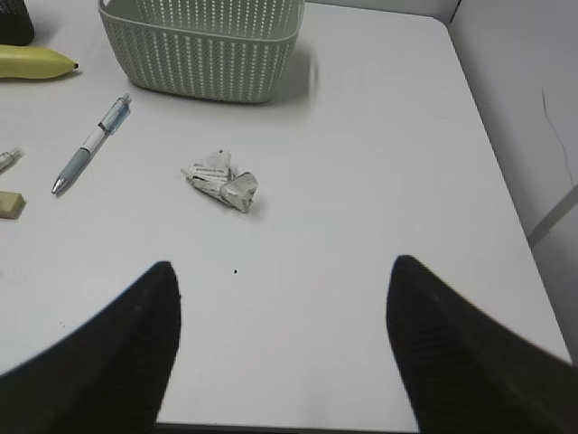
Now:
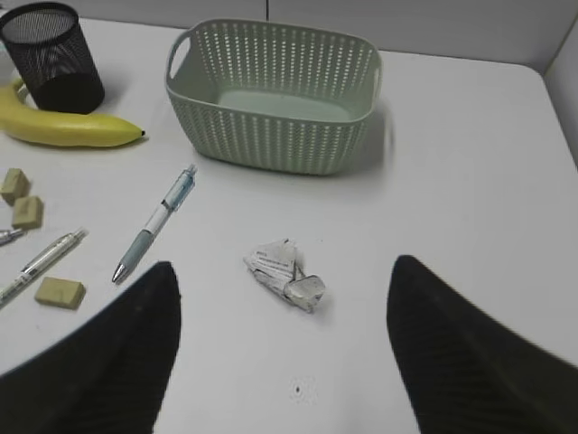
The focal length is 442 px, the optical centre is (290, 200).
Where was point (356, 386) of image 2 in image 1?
[287, 266]
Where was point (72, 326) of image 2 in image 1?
[14, 231]
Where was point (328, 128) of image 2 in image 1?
[256, 48]
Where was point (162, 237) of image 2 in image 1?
[99, 156]
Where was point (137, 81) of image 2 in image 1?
[67, 23]
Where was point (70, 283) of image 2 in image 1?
[10, 194]
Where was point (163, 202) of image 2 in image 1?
[100, 124]
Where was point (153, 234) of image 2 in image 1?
[92, 153]
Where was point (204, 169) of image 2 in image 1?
[139, 99]
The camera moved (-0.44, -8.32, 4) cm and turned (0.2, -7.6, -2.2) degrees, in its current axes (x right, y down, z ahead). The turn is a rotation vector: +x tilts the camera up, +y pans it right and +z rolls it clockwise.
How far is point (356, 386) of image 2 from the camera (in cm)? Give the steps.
Same point in image 1: (287, 266)
Lens distortion: small
Corrected for the turn = (287, 266) rotated by (-0.2, 7.6, 2.2) degrees = (343, 269)
Parallax in y = 269 - 386 = -117 px
Pixels from centre = 269 - 200 = 69 px
Depth = (focal length * move down - pixels from centre * move ahead) / parallax = (442 * (-8.32) - 69 * 4) / (-117) = (-3677.44 - 276) / (-117) = -3953.44 / (-117) = 33.8 cm
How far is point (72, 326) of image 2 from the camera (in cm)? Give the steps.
Same point in image 1: (14, 231)
Lens distortion: small
Corrected for the turn = (14, 231) rotated by (-0.2, 7.6, 2.2) degrees = (89, 222)
Parallax in y = 222 - 326 = -104 px
Pixels from centre = 222 - 200 = 22 px
Depth = (focal length * move down - pixels from centre * move ahead) / parallax = (442 * (-8.32) - 22 * 4) / (-104) = (-3677.44 - 88) / (-104) = -3765.44 / (-104) = 36.2 cm
